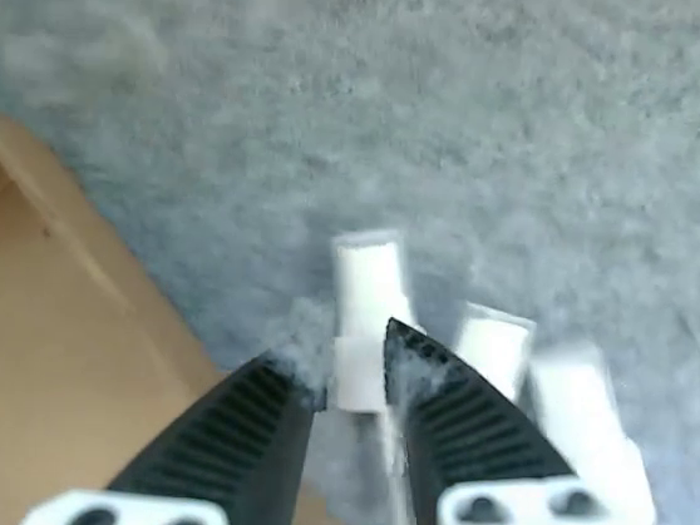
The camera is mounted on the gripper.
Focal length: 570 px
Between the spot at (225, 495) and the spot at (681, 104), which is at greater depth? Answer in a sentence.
For the spot at (225, 495) versus the spot at (681, 104), the deeper object is the spot at (681, 104).

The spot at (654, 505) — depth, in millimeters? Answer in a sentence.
The z-distance from the camera to the spot at (654, 505) is 145 millimeters.

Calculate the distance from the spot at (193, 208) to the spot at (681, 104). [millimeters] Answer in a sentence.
The straight-line distance between the spot at (193, 208) and the spot at (681, 104) is 127 millimeters.

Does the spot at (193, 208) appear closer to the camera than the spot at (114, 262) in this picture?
No

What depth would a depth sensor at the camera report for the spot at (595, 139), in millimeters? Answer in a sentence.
Looking through the camera, the spot at (595, 139) is about 144 millimeters away.

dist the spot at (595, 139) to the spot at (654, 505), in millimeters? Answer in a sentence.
From the spot at (595, 139) to the spot at (654, 505) it is 94 millimeters.

